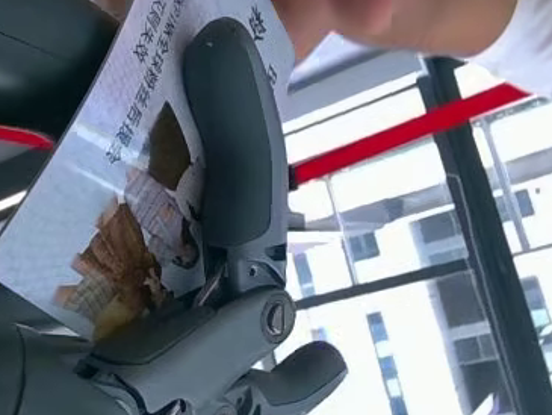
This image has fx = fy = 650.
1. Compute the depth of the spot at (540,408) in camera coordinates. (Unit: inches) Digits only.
100.0
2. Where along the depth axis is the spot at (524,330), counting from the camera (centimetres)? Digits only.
259.9
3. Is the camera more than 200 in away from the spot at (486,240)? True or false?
False
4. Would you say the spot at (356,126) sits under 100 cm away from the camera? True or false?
False
